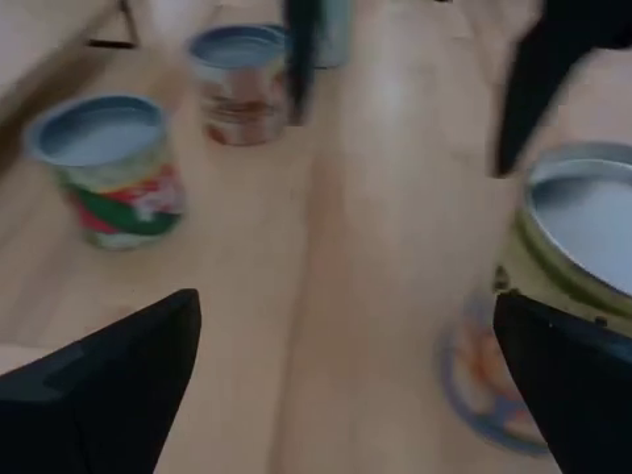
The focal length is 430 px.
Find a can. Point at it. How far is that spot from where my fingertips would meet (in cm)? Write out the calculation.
Where the fingertips would meet: pixel (358, 316), depth ≈ 11.0 cm
Can: pixel (98, 137), depth ≈ 21.9 cm
Forward = object depth - fingertip depth = 21.9 - 11.0 = 10.9 cm
Right of the fingertips ≈ -12.4 cm
Down from the fingertips ≈ -7.3 cm
Distance = √(forward² + right² + down²) = √(10.9² + (-12.4)² + (-7.3)²) = 18.1 cm
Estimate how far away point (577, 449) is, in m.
0.081
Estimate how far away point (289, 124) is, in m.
0.319
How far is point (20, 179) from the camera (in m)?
0.270
